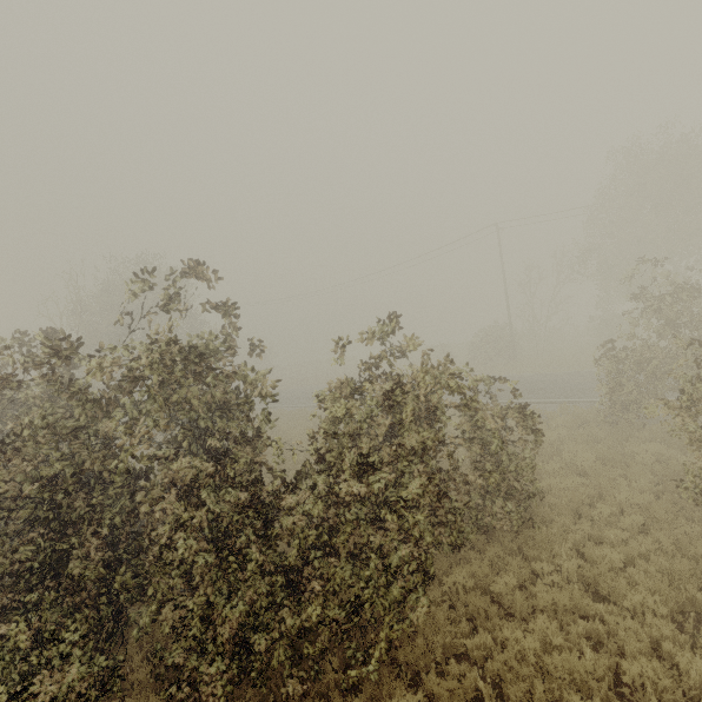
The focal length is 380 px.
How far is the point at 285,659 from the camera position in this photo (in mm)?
6034

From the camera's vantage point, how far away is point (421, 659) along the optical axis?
6.12m

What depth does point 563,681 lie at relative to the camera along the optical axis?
5455 millimetres

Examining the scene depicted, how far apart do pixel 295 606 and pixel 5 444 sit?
560cm

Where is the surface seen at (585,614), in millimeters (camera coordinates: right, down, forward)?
(4327, 4850, 6762)

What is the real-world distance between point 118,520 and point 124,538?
0.47 m

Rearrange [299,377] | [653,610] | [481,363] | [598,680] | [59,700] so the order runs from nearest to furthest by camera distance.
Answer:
[59,700]
[598,680]
[653,610]
[481,363]
[299,377]

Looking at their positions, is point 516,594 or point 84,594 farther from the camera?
point 516,594

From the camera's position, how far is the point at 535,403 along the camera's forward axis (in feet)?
64.6

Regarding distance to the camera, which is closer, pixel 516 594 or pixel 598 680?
pixel 598 680

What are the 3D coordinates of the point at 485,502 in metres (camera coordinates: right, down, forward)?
(3.27, 3.67, 8.98)

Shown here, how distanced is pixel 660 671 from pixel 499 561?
10.6 ft

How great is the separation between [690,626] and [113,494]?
35.7 ft

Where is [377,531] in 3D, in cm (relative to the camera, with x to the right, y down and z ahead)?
(47, 319, 657)

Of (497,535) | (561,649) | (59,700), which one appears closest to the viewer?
(59,700)

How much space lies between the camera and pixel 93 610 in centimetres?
676

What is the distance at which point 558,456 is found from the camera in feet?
42.5

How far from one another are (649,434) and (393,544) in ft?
36.8

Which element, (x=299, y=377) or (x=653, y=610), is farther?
(x=299, y=377)

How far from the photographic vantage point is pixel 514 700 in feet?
17.6

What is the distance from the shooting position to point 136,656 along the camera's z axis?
24.3ft

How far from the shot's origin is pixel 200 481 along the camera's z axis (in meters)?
6.62
